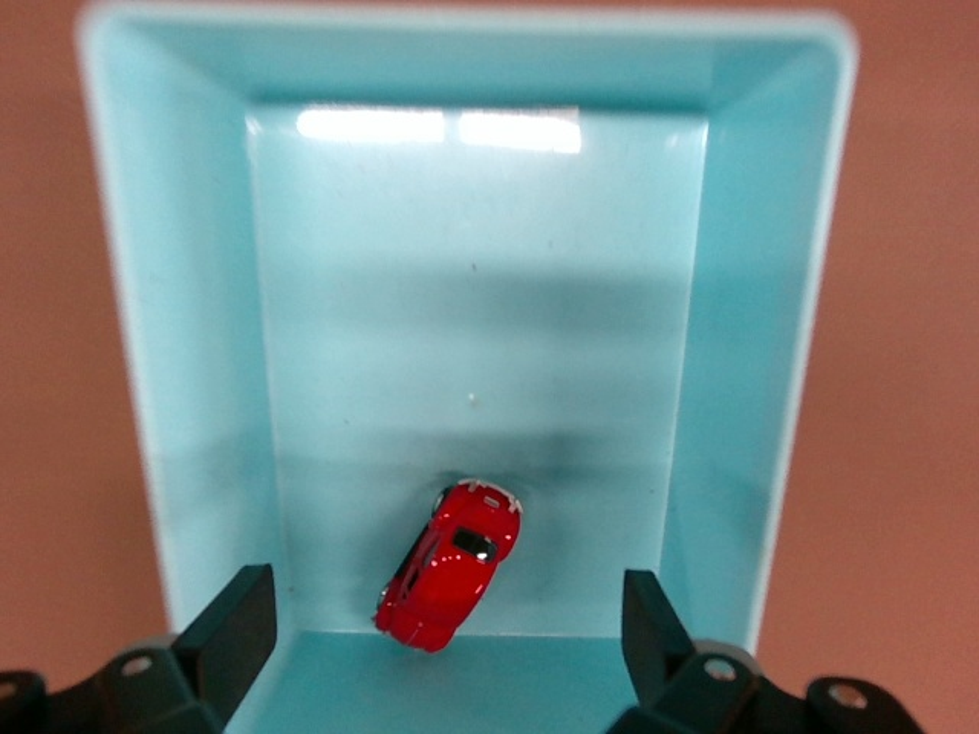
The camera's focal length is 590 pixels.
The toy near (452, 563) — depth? 29.9 centimetres.
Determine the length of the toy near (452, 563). 10.0 centimetres.
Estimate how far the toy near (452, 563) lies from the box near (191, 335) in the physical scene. 16.3 centimetres.
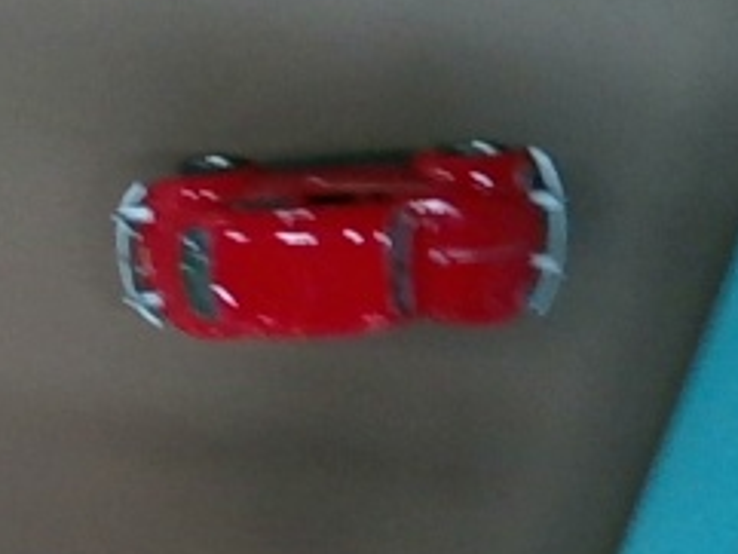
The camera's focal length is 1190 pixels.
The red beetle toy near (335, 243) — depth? 30.1 centimetres.
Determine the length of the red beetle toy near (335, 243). 11.9 centimetres.
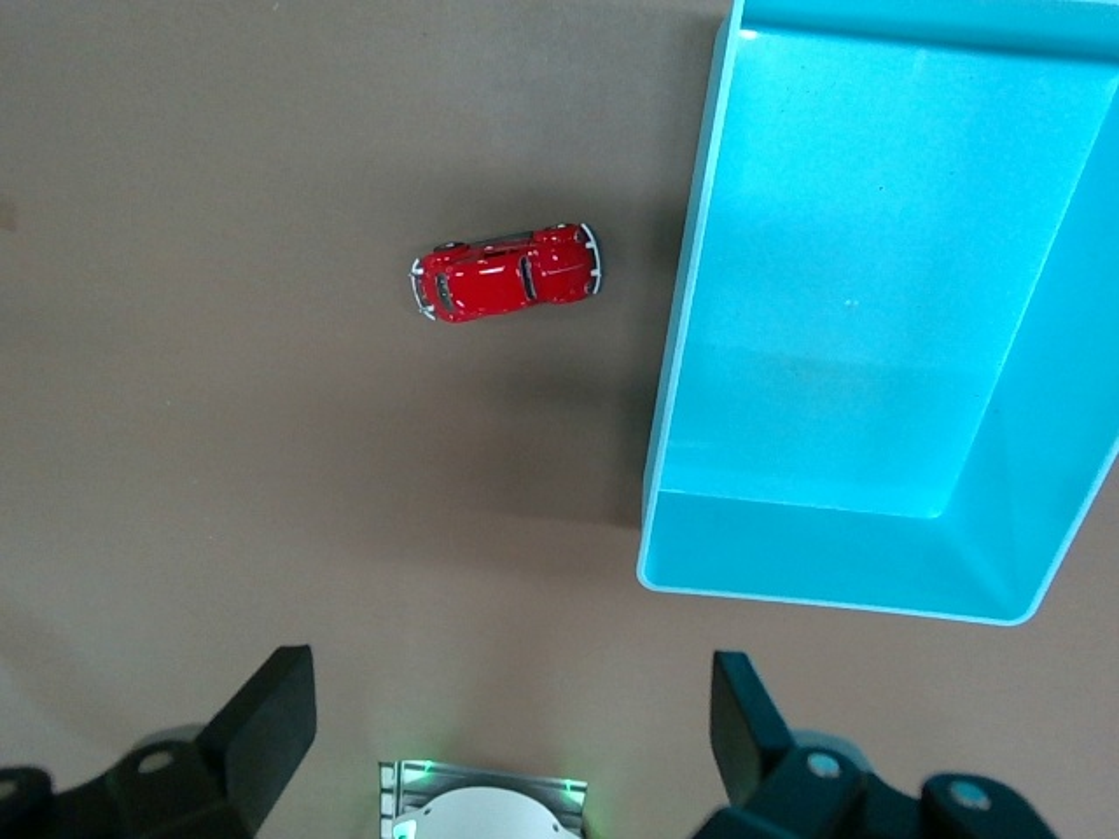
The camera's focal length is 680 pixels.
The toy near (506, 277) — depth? 40.0 centimetres.
